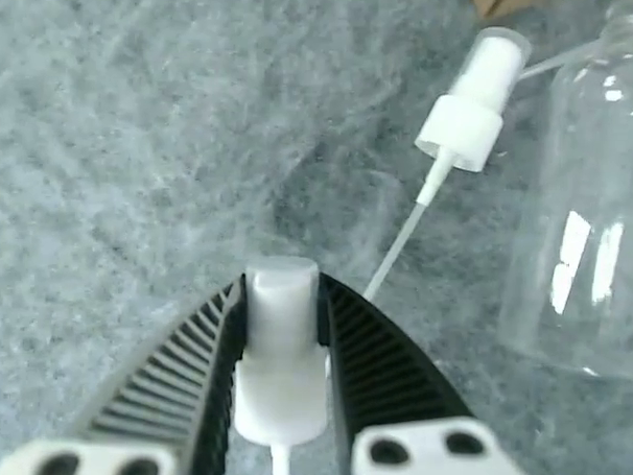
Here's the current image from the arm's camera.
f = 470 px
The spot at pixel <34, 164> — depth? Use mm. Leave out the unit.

174

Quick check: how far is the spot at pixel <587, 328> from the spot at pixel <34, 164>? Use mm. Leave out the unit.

203

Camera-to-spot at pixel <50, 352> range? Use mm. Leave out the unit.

176

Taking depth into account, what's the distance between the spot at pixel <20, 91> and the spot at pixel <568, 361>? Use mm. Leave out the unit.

216

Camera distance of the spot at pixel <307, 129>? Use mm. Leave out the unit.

163

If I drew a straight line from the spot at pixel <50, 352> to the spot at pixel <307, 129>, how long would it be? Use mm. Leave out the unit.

126

